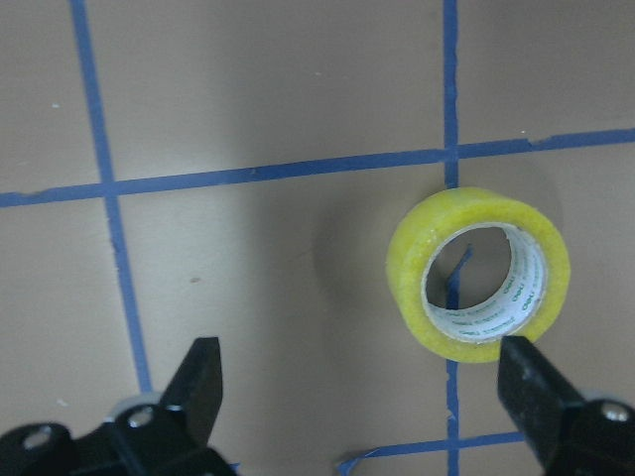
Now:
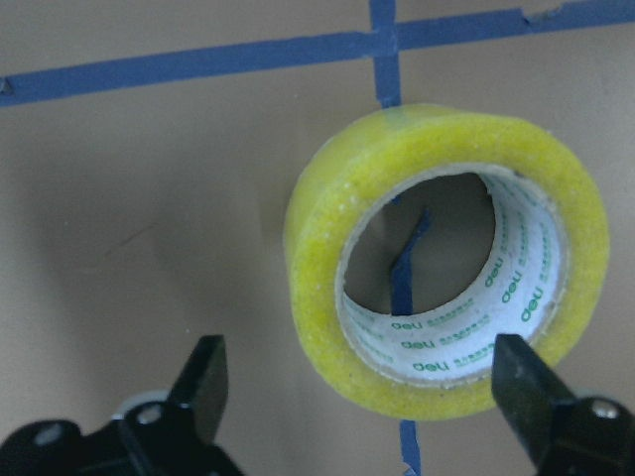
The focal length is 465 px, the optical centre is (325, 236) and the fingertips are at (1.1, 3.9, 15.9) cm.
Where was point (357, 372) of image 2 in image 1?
[429, 330]
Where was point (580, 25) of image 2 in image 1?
[562, 147]
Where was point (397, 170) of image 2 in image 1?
[457, 224]
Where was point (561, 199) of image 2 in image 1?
[542, 242]
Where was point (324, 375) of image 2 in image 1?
[412, 330]
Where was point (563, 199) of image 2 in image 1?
[543, 242]
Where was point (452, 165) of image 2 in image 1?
[485, 222]
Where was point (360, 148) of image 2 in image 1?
[438, 212]
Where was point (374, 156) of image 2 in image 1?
[446, 216]
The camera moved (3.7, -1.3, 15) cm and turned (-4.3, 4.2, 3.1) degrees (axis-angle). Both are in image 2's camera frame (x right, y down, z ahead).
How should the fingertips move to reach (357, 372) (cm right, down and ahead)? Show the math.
Same point in image 1: (429, 330)
Lens distortion: small
With the camera's turn undone = (429, 330) rotated by (4.3, -4.2, -3.1) degrees = (397, 288)
Parallax in y = 288 - 372 = -84 px
Pixels from centre = 288 - 236 = 52 px
Depth = (focal length * move down - pixels from centre * move ahead) / parallax = (465 * (-1.3) - 52 * 15) / (-84) = (-604.5 - 780) / (-84) = -1384.5 / (-84) = 16.5 cm
Right of the camera = (x - centre x) * depth / focal length = (357 - 325) * 16.5 / 465 = 1.1 cm
Down from the camera = (y - centre y) * depth / focal length = (372 - 236) * 16.5 / 465 = 4.8 cm
Offset = (right, down, depth) - fingertips = (1.1, 4.8, 16.5) - (1.1, 3.9, 15.9) = (0.0, 0.9, 0.6) cm
Between the fingers? maybe
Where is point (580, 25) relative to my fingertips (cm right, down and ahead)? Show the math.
Same point in image 1: (562, 147)
Lens distortion: small
With the camera's turn undone = (562, 147) rotated by (4.3, -4.2, -3.1) degrees = (518, 102)
Parallax in y = 102 - 25 = 77 px
Pixels from centre = 102 - 236 = -134 px
Depth = (focal length * move down - pixels from centre * move ahead) / parallax = (465 * (-1.3) - (-134) * 15) / 77 = (-604.5 - (-2010)) / 77 = 1405.5 / 77 = 18.3 cm
Right of the camera = (x - centre x) * depth / focal length = (580 - 325) * 18.3 / 465 = 10.0 cm
Down from the camera = (y - centre y) * depth / focal length = (25 - 236) * 18.3 / 465 = -8.3 cm
Offset = (right, down, depth) - fingertips = (10.0, -8.3, 18.3) - (1.1, 3.9, 15.9) = (8.9, -12.2, 2.4) cm
Between the fingers? no
